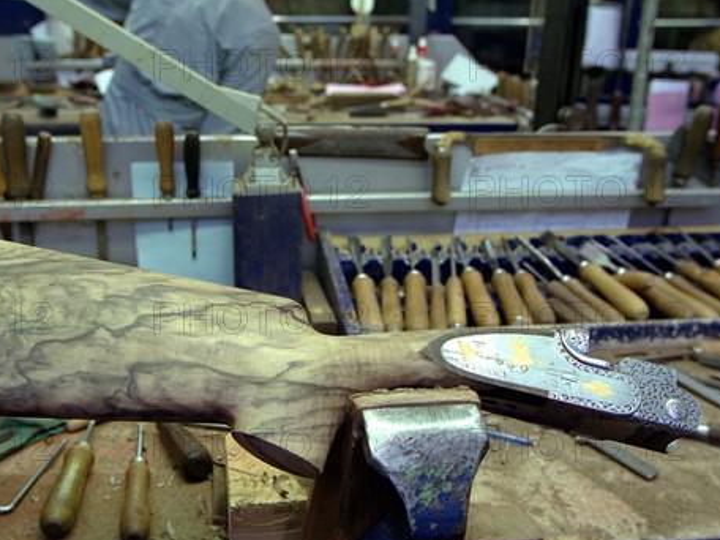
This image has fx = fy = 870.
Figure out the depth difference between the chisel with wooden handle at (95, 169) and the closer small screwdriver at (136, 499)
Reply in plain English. I'd say 11.6 inches.
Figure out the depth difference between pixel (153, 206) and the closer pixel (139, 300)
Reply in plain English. I'd say 17.3 inches.
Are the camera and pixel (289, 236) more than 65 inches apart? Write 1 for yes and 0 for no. 0
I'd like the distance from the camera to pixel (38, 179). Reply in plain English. Close to 39.9 inches.
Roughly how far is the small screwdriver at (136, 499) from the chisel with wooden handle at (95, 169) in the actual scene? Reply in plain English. Around 17.0 inches, point to point.
